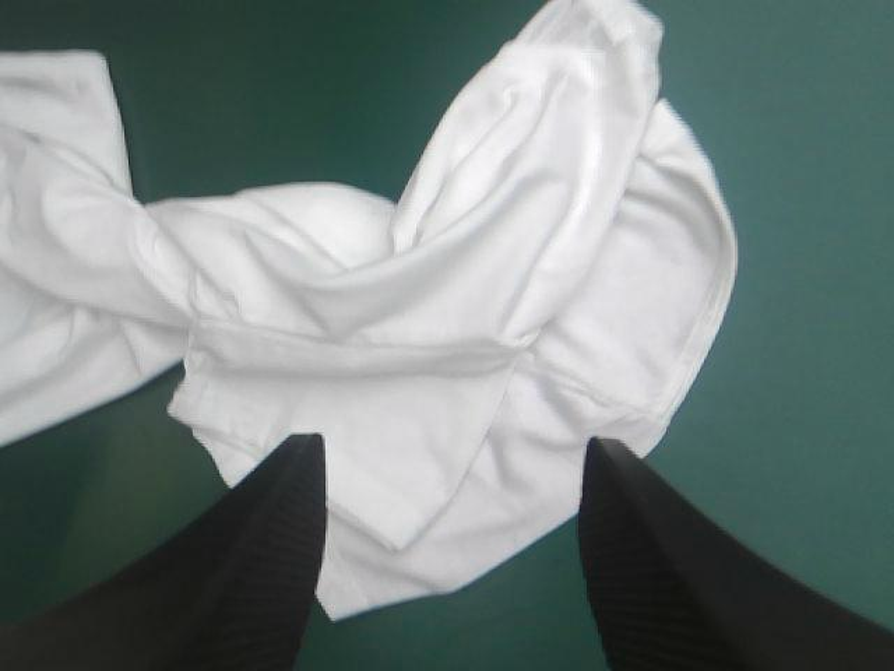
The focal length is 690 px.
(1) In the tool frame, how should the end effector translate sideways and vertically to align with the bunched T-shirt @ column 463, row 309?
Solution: right 0.3 in, then down 2.6 in
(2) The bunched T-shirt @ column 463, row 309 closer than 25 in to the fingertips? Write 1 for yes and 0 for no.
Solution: 1
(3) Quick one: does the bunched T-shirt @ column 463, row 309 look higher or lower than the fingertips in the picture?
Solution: higher
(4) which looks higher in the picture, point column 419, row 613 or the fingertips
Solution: the fingertips
